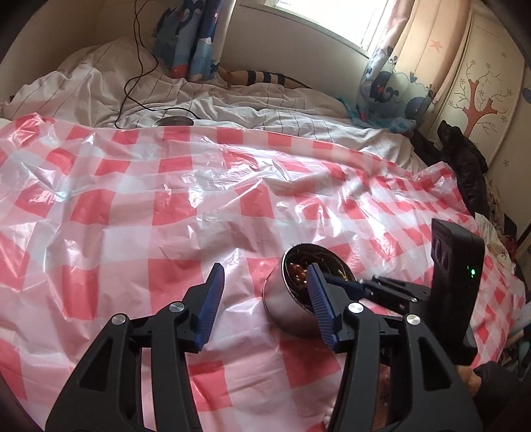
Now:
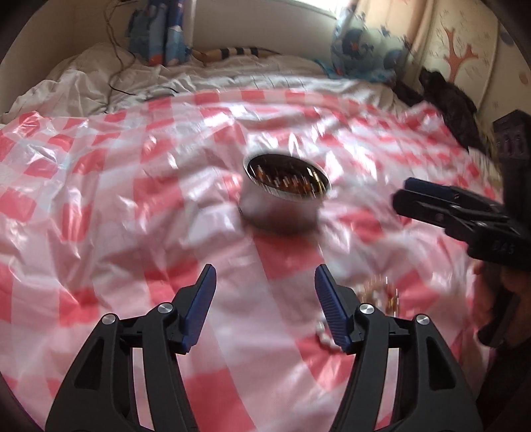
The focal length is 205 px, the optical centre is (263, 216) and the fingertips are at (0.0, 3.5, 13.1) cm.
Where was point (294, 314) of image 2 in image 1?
[308, 411]
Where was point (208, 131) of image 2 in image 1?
[232, 189]
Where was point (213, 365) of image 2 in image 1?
out of view
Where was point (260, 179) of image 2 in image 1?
[293, 283]
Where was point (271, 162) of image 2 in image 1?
[303, 251]
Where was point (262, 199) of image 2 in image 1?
[290, 305]
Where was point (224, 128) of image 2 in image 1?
[250, 189]
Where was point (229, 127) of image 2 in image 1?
[255, 188]
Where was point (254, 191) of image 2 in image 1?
[283, 292]
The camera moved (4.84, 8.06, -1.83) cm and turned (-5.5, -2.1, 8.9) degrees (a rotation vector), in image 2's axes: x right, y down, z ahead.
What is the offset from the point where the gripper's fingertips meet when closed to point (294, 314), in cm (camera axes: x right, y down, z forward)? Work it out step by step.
In image 1: (308, 411)
Lens distortion: too large to triangulate
Estimated depth ≈ 15.7 cm
Right of the camera ≈ 2.6 cm
Down from the camera ≈ 8.2 cm
Offset = (right, down, depth) - fingertips = (2.6, 8.2, 15.7) - (0.0, 3.5, 13.1) = (2.6, 4.7, 2.6) cm
Would the fingertips close on that exact spot? no
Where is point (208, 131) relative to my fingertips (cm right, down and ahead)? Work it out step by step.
In image 1: (232, 189)
Lens distortion: too large to triangulate
Estimated depth ≈ 28.5 cm
Right of the camera ≈ -8.4 cm
Down from the camera ≈ -13.0 cm
Offset = (right, down, depth) - fingertips = (-8.4, -13.0, 28.5) - (0.0, 3.5, 13.1) = (-8.4, -16.5, 15.4) cm
Would the fingertips close on that exact spot? no
